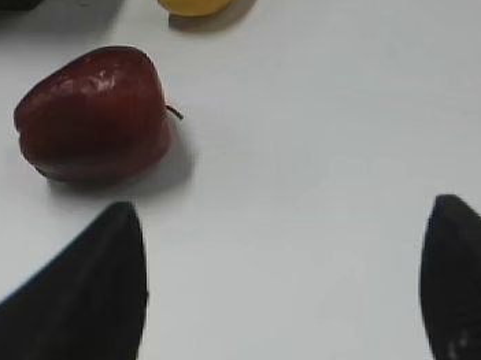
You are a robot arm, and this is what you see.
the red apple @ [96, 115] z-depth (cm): 33.8
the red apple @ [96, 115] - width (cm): 7.8
